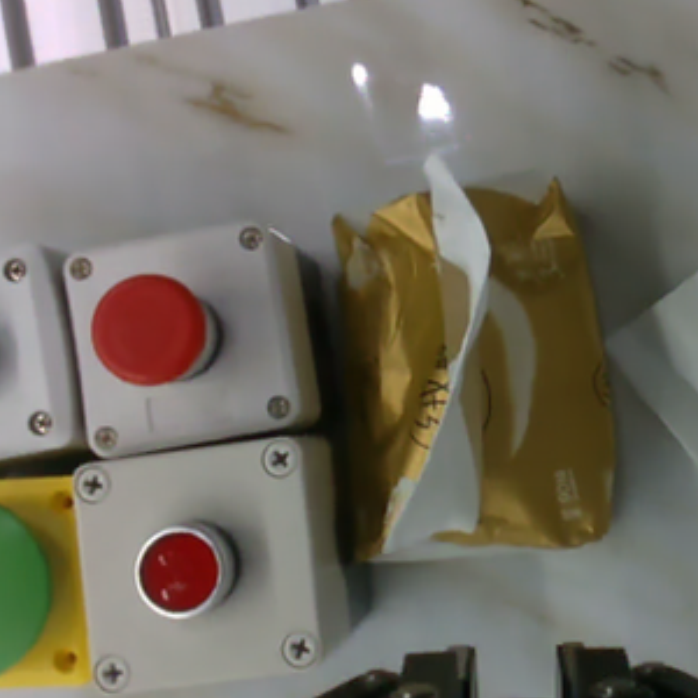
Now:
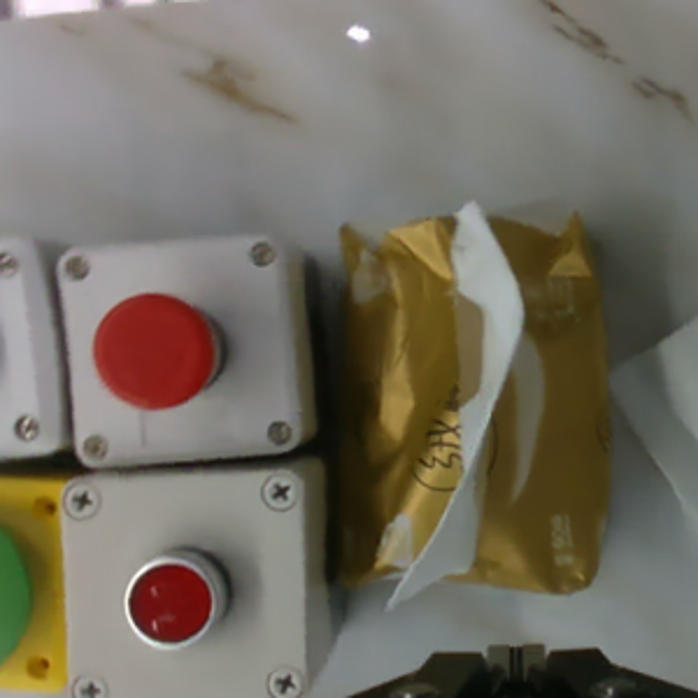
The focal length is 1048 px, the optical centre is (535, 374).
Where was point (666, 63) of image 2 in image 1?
[635, 38]
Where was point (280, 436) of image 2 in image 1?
[279, 410]
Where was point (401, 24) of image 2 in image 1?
[383, 32]
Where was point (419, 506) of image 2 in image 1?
[417, 465]
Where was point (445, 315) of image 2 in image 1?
[432, 285]
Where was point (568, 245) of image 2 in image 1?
[549, 209]
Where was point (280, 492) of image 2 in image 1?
[279, 459]
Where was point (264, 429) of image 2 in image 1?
[263, 404]
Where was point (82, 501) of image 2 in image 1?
[93, 485]
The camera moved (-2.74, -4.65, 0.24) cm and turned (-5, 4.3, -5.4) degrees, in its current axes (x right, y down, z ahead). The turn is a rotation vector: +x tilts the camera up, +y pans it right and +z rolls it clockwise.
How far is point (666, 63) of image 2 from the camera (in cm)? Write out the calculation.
In image 1: (635, 38)
Lens distortion: small
With the camera's turn undone = (635, 38) rotated by (5, -4.3, 5.4) degrees = (594, -56)
Parallax in y = -56 - 63 = -119 px
Pixels from centre = -56 - 374 = -430 px
Depth = (focal length * move down - pixels from centre * move ahead) / parallax = (1048 * (-4.65) - (-430) * 0.24) / (-119) = (-4873.2 - (-103.2)) / (-119) = -4770 / (-119) = 40.1 cm
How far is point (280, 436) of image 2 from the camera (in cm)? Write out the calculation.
In image 1: (279, 410)
Lens distortion: small
With the camera's turn undone = (279, 410) rotated by (5, -4.3, 5.4) degrees = (195, 290)
Parallax in y = 290 - 436 = -146 px
Pixels from centre = 290 - 374 = -84 px
Depth = (focal length * move down - pixels from centre * move ahead) / parallax = (1048 * (-4.65) - (-84) * 0.24) / (-146) = (-4873.2 - (-20.16)) / (-146) = -4853.04 / (-146) = 33.2 cm
